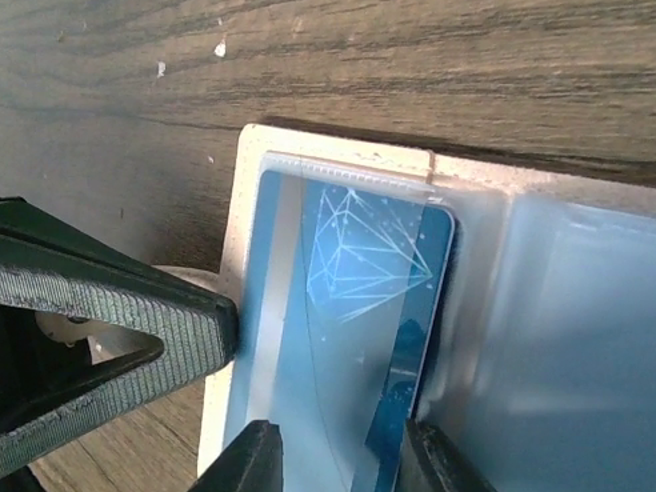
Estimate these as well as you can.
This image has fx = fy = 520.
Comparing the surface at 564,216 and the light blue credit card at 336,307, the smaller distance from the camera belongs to the surface at 564,216.
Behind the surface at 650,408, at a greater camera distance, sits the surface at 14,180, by 21 centimetres.
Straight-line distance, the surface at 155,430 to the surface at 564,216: 15 centimetres.
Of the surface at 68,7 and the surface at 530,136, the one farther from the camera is the surface at 68,7.
